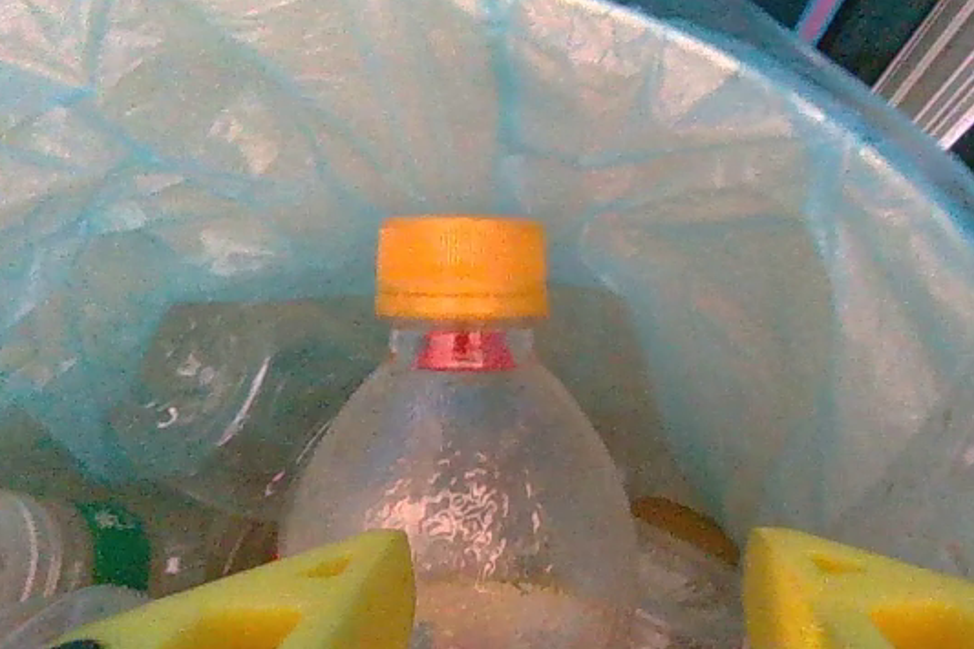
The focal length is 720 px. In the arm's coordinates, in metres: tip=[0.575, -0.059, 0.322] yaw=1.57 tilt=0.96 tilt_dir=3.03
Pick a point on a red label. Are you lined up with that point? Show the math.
Red label: pixel (448, 350)
Going straight down, the gripper lands at: (556, 584)
Offset right in the picture ≈ -0.020 m
Offset up in the picture ≈ 0.035 m
Picture right, in the arm's axes = (cos(yaw), sin(yaw)) = (cos(1.57), sin(1.57)) = (0.001, 1.000)
Picture up, in the arm's axes = (-sin(yaw), cos(yaw)) = (-1.000, 0.001)
Move = offset right × picture right + offset up × picture up = -0.020 × (0.001, 1.000) + 0.035 × (-1.000, 0.001) = (-0.035, -0.020) m
New position = tip + move = (0.575, -0.059) + (-0.035, -0.020) = (0.540, -0.079) m
Length of the move = √((-0.035)² + (-0.020)²) = 0.040 m
Lined up (within 0.02 m)? 0.040 ≥ 0.02, so no
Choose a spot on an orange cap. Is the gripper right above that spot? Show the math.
Orange cap: pixel (448, 267)
Going straight down, the gripper lands at: (556, 584)
Offset right in the picture ≈ -0.020 m
Offset up in the picture ≈ 0.046 m
Picture right, in the arm's axes = (cos(yaw), sin(yaw)) = (cos(1.57), sin(1.57)) = (0.001, 1.000)
Picture up, in the arm's axes = (-sin(yaw), cos(yaw)) = (-1.000, 0.001)
Move = offset right × picture right + offset up × picture up = -0.020 × (0.001, 1.000) + 0.046 × (-1.000, 0.001) = (-0.046, -0.020) m
New position = tip + move = (0.575, -0.059) + (-0.046, -0.020) = (0.529, -0.079) m
Length of the move = √((-0.046)² + (-0.020)²) = 0.050 m
Lined up (within 0.02 m)? 0.050 ≥ 0.02, so no
